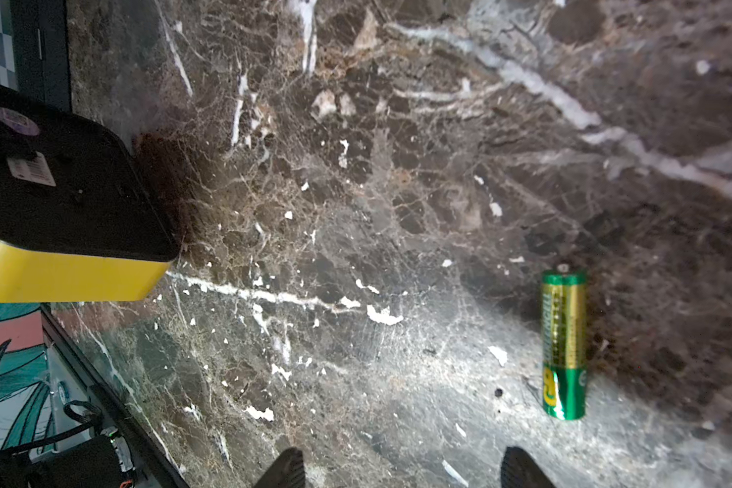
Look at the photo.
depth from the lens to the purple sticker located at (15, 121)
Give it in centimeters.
20.5 cm.

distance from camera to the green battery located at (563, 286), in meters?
0.108 m.

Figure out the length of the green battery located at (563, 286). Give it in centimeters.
4.7 cm.

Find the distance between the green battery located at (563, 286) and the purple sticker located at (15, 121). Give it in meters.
0.319 m.

